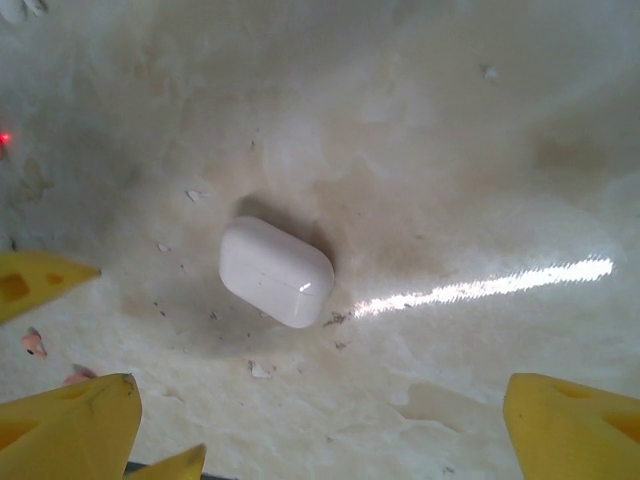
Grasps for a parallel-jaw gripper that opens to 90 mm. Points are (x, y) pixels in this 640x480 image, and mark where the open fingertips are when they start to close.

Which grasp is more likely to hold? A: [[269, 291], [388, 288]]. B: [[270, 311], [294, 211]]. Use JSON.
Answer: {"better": "B", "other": "finger_hits_object"}

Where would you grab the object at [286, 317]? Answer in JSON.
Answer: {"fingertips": [[266, 189], [304, 334]]}

